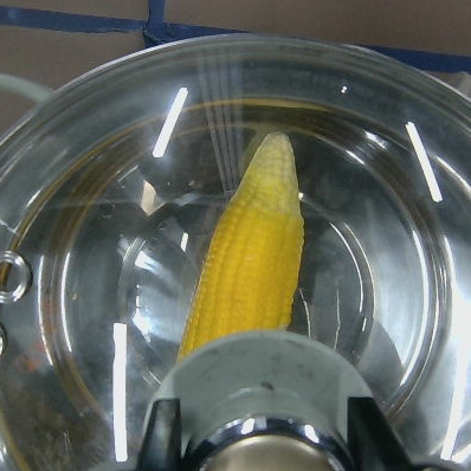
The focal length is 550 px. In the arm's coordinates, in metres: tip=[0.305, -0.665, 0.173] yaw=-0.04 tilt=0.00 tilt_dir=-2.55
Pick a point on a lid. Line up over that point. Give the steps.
Lid: pixel (445, 276)
Where the gripper would land: (263, 427)
Offset right in the picture ≈ 0.091 m
Offset up in the picture ≈ 0.024 m
Picture right, in the arm's axes = (cos(yaw), sin(yaw)) = (cos(-0.04), sin(-0.04)) = (0.999, -0.040)
Picture up, in the arm's axes = (-sin(yaw), cos(yaw)) = (0.040, 0.999)
Move = offset right · picture right + offset up · picture up = 0.091 · (0.999, -0.040) + 0.024 · (0.040, 0.999) = (0.092, 0.020) m
New position = tip + move = (0.305, -0.665) + (0.092, 0.020) = (0.397, -0.645) m
Distance to move = √(0.092² + 0.020²) = 0.094 m
Lined up before the move (within 0.02 m)? 0.094 ≥ 0.02, so no
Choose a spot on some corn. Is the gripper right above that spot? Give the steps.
Corn: pixel (250, 270)
Where the gripper would land: (263, 427)
Offset right in the picture ≈ 0.000 m
Offset up in the picture ≈ 0.032 m
Picture right, in the arm's axes = (cos(yaw), sin(yaw)) = (cos(-0.04), sin(-0.04)) = (0.999, -0.040)
Picture up, in the arm's axes = (-sin(yaw), cos(yaw)) = (0.040, 0.999)
Move = offset right · picture right + offset up · picture up = 0.000 · (0.999, -0.040) + 0.032 · (0.040, 0.999) = (0.001, 0.032) m
New position = tip + move = (0.305, -0.665) + (0.001, 0.032) = (0.306, -0.633) m
Distance to move = √(0.001² + 0.032²) = 0.032 m
Lined up (within 0.02 m)? 0.032 ≥ 0.02, so no
